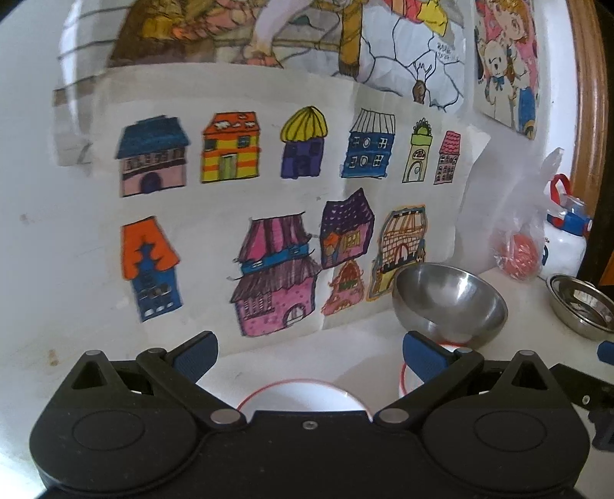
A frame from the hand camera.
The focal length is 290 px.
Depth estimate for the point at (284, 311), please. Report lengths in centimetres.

25.8cm

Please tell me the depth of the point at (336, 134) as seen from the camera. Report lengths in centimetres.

20.3cm

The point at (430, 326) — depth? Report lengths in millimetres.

219mm

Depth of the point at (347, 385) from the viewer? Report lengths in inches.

8.8in

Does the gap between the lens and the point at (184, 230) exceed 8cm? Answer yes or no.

Yes

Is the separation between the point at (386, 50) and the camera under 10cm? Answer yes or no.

No

